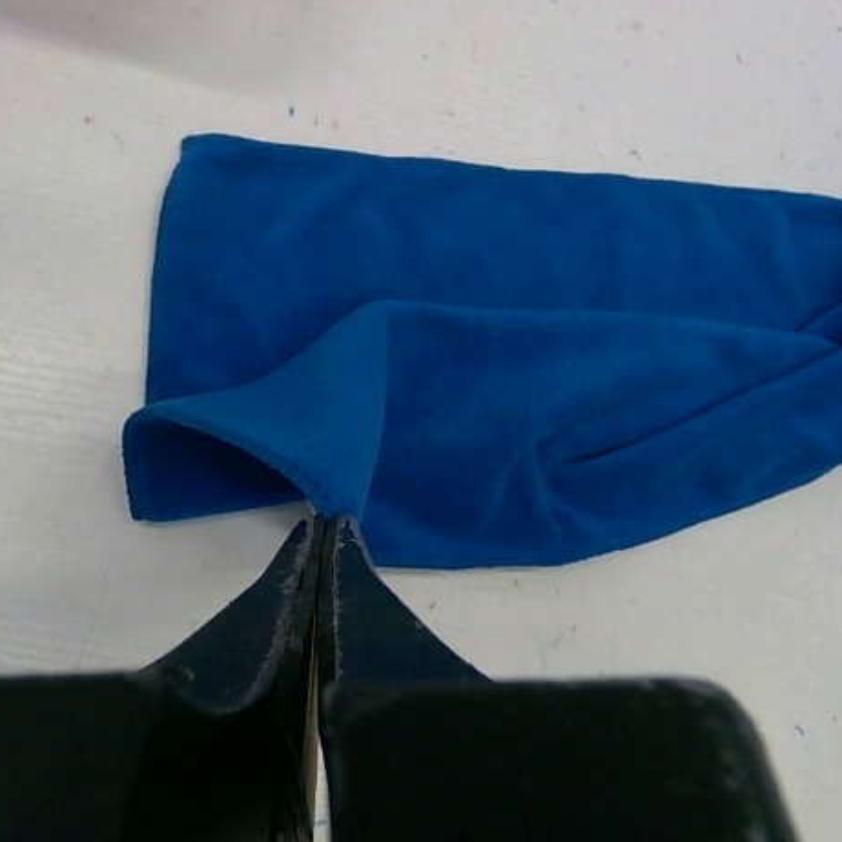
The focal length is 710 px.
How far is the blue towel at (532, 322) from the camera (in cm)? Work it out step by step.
Real size ≈ 16.5 cm
Opposite edges: (528, 172), (539, 564)
Size in pixels = √((539 − 528)² + (564 − 172)²) = 392 px
Depth = focal length × real size / size in pixels = 710 × 16.5 / 392 = 29.9 cm
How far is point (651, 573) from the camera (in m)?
0.293
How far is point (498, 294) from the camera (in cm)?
29.0
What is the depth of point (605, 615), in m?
0.285
